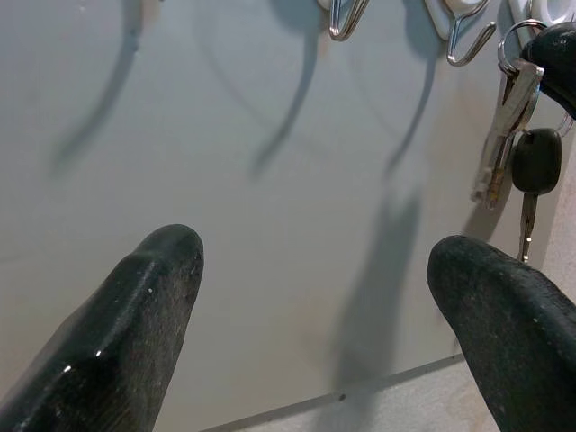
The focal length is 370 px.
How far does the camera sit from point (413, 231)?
0.176 meters

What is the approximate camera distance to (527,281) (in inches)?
2.79

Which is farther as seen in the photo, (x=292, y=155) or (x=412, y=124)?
(x=412, y=124)

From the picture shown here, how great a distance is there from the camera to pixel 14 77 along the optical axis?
9.9 cm

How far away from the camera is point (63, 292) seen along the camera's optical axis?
4.56 inches

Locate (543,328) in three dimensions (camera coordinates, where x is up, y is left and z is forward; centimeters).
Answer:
(-2.0, -4.2, 6.2)

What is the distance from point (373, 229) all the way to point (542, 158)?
9.8 centimetres

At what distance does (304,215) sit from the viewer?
0.148 m

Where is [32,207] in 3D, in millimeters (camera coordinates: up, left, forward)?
(1, 77, 107)

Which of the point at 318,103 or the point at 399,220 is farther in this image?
the point at 399,220

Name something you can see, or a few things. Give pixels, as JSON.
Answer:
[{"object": "held keys", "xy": [499, 136]}]

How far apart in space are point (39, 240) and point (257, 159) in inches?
2.92

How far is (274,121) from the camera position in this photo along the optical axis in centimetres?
13.4

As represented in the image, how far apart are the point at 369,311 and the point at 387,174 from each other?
0.067 m

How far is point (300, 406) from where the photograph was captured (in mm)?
175

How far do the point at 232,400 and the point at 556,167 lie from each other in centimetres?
19.0

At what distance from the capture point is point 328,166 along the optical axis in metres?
0.148

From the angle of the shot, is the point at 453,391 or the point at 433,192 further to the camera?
the point at 453,391
